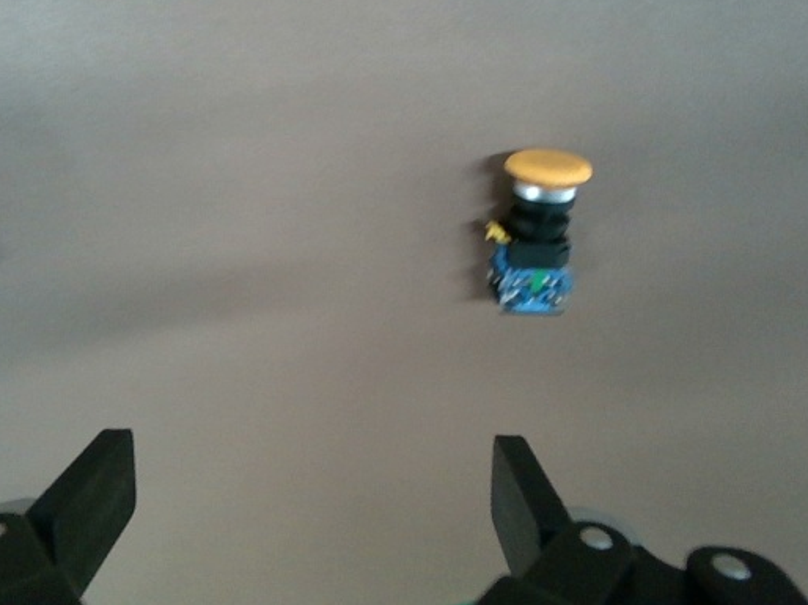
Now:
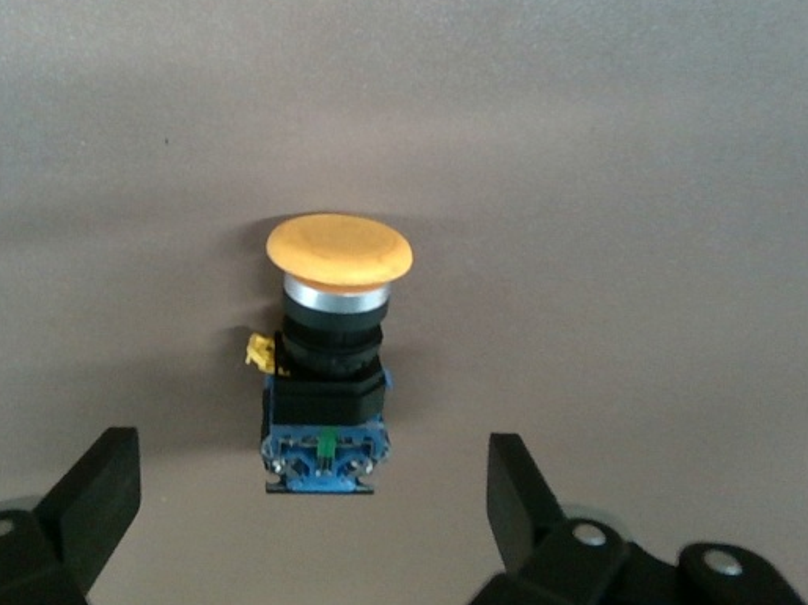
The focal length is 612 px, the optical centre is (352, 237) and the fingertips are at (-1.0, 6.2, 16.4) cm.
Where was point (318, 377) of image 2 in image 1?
[532, 241]
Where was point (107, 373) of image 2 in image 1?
[388, 252]
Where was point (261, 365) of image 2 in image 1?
[498, 238]
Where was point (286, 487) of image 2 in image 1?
[511, 310]
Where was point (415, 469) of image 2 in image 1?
[586, 302]
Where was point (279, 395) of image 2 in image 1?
[509, 252]
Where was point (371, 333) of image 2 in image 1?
[564, 216]
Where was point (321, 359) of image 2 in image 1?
[535, 230]
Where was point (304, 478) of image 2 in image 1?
[522, 304]
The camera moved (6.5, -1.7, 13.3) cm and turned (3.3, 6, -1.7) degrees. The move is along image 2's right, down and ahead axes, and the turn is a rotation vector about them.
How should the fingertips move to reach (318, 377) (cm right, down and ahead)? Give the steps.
In image 1: (532, 241)
Lens distortion: small
Corrected for the turn = (532, 241) rotated by (-3.3, -6, 1.7) degrees = (464, 280)
Parallax in x = 464 - 318 = 146 px
Pixels from centre = 464 - 352 = 112 px
Depth = (focal length · move right - pixels from centre · move ahead) / parallax = (612 · 6.5 - 112 · 13.3) / 146 = (3978 - 1489.6) / 146 = 2488.4 / 146 = 17.0 cm
Right of the camera = (x - centre x) · depth / focal length = (318 - 352) · 17.0 / 612 = -0.9 cm
Down from the camera = (y - centre y) · depth / focal length = (377 - 237) · 17.0 / 612 = 3.9 cm
From the fingertips = (right, down, depth) - fingertips = (-0.9, 3.9, 17.0) - (-1.0, 6.2, 16.4) = (0.1, -2.3, 0.6) cm
Between the fingers? no
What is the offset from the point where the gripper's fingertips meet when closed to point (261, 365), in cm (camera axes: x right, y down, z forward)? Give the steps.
In image 1: (498, 238)
Lens distortion: small
Corrected for the turn = (498, 238) rotated by (-3.3, -6, 1.7) degrees = (431, 276)
Parallax in x = 431 - 261 = 170 px
Pixels from centre = 431 - 352 = 79 px
Depth = (focal length · move right - pixels from centre · move ahead) / parallax = (612 · 6.5 - 79 · 13.3) / 170 = (3978 - 1050.7) / 170 = 2927.3 / 170 = 17.2 cm
Right of the camera = (x - centre x) · depth / focal length = (261 - 352) · 17.2 / 612 = -2.6 cm
Down from the camera = (y - centre y) · depth / focal length = (365 - 237) · 17.2 / 612 = 3.6 cm
From the fingertips = (right, down, depth) - fingertips = (-2.6, 3.6, 17.2) - (-1.0, 6.2, 16.4) = (-1.6, -2.6, 0.8) cm
Between the fingers? no
